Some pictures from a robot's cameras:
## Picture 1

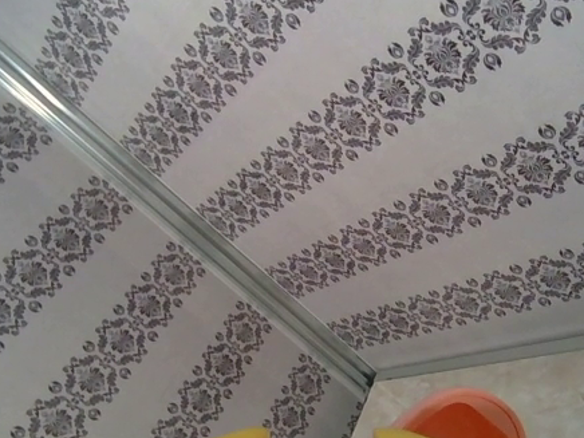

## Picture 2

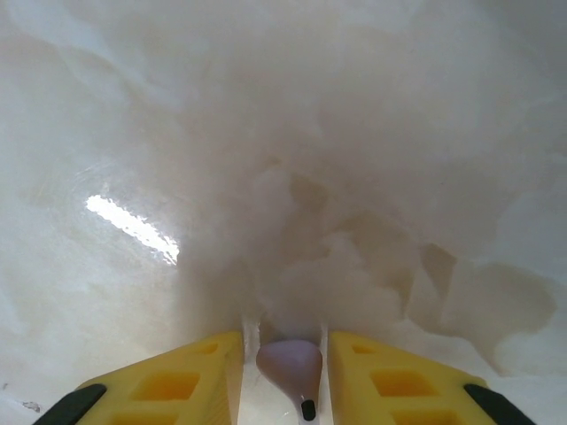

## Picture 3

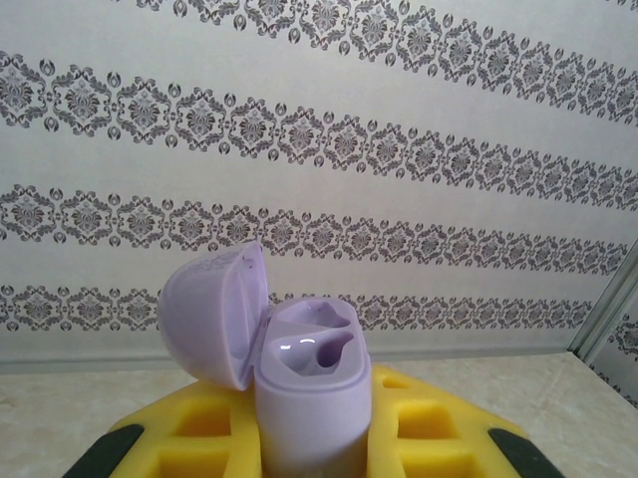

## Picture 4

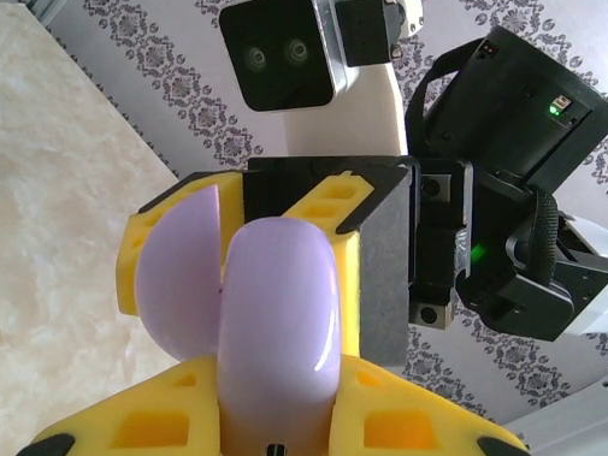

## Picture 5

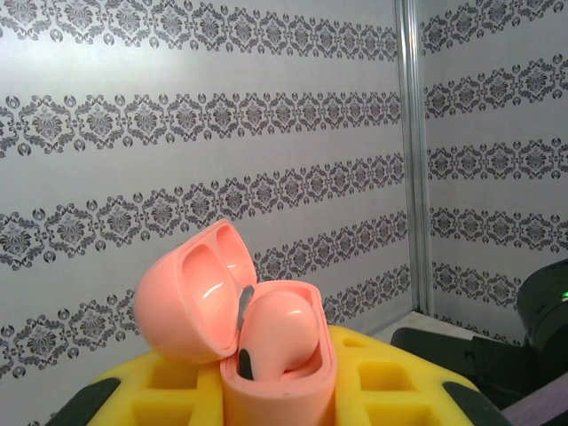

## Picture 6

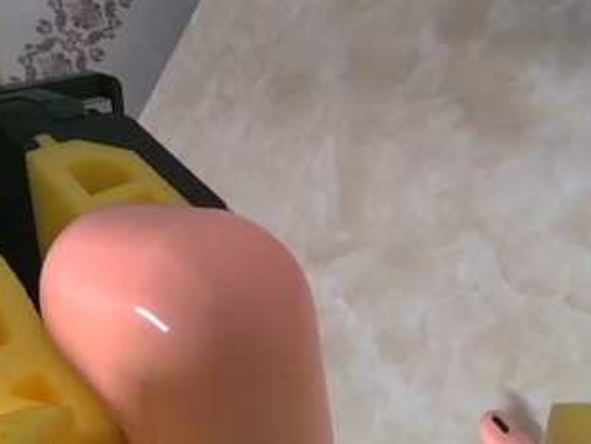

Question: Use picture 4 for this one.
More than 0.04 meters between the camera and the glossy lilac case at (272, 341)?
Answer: yes

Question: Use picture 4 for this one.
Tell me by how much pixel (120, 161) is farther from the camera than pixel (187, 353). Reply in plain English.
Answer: Close to 0.48 meters.

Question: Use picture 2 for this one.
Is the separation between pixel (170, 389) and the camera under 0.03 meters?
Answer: no

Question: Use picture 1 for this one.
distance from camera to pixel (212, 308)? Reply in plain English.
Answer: Somewhere near 0.77 meters.

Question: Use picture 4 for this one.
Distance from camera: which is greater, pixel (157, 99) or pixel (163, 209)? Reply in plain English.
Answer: The more distant is pixel (157, 99).

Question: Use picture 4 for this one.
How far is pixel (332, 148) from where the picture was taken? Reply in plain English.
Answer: About 0.19 meters.

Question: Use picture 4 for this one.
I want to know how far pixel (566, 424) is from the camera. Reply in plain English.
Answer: Approximately 0.45 meters.

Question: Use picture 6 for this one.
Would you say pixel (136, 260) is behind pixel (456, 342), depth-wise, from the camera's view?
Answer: no

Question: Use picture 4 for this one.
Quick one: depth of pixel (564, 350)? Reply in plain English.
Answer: About 0.76 meters.

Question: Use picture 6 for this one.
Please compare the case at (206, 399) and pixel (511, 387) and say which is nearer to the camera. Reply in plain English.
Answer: The case at (206, 399) sits closer.

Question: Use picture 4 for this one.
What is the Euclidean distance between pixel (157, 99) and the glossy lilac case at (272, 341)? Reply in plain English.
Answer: It's about 0.71 meters.

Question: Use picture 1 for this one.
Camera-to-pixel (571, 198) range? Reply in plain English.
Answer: 0.47 meters.

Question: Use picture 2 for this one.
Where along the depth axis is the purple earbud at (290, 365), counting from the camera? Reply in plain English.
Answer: Approximately 0.08 meters.

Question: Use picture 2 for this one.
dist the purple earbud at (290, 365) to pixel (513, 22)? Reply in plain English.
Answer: Looks like 0.09 meters.

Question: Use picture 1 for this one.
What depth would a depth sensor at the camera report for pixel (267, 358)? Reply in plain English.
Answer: Maybe 0.79 meters.

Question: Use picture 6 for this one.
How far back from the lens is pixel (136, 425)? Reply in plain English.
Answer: That's 0.09 meters.

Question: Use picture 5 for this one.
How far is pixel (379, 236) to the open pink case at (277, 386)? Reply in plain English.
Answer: Just about 0.76 meters.

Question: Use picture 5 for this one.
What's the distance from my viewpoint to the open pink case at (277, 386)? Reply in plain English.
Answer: It's roughly 0.06 meters from the lens.

